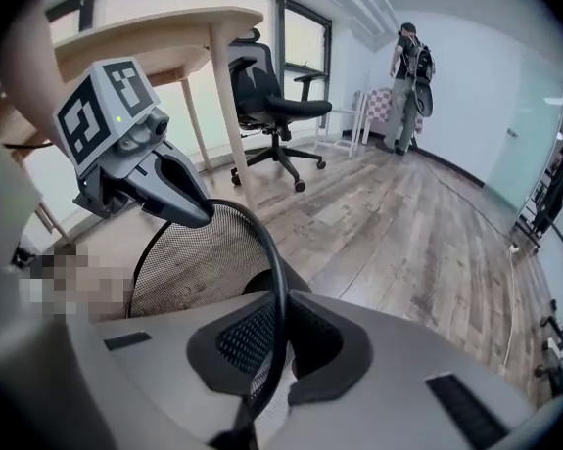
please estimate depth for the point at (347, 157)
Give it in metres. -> Around 1.314 metres
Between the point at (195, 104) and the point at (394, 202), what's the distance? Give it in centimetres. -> Around 172.3 centimetres
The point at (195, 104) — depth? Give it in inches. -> Around 38.1 inches
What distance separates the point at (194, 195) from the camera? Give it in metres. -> Around 0.170 metres
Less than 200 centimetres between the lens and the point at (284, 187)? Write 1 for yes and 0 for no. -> 1
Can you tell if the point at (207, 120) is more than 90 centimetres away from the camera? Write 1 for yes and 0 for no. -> 1
